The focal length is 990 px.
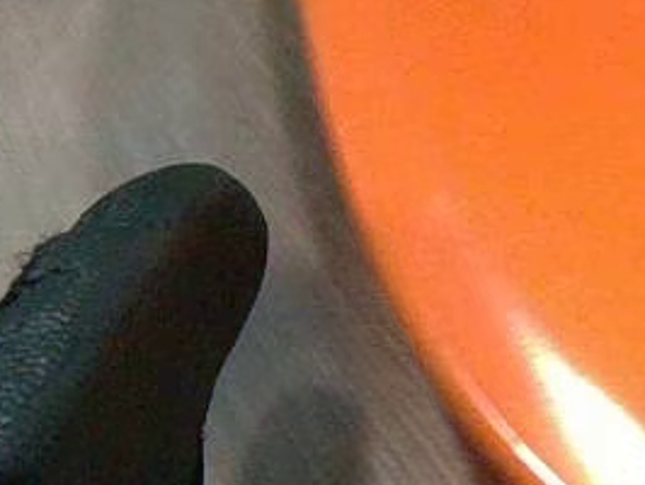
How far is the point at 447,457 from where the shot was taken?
4.75 inches

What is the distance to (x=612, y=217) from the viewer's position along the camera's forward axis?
0.348ft

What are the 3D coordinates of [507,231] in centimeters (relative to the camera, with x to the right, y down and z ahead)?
(2.0, -0.1, 10.6)

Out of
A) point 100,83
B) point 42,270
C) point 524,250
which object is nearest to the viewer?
point 42,270

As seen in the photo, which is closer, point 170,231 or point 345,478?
point 170,231

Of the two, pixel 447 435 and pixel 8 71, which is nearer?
pixel 447 435

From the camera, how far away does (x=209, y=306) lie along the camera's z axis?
0.09 meters

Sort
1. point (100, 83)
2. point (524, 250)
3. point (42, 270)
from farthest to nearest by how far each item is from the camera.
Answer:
point (100, 83) > point (524, 250) > point (42, 270)

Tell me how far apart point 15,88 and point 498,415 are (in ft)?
0.41

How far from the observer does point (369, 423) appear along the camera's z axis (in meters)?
0.13

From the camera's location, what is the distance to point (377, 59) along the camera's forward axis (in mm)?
112

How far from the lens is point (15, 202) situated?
0.565 ft

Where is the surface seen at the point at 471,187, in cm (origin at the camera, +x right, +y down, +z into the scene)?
(1.6, -0.6, 10.8)

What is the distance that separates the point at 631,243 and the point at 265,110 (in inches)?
3.10

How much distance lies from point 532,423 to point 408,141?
33 mm

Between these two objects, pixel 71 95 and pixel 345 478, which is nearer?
pixel 345 478

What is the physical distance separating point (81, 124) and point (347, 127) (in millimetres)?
82

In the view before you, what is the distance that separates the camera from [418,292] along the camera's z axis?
0.346 ft

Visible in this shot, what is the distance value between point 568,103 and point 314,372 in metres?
0.05

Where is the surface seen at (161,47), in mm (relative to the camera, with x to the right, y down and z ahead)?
(-29, -36, 185)

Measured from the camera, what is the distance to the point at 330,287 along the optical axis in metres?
0.14

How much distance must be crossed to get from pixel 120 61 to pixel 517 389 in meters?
0.11

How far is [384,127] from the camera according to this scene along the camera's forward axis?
0.362 feet
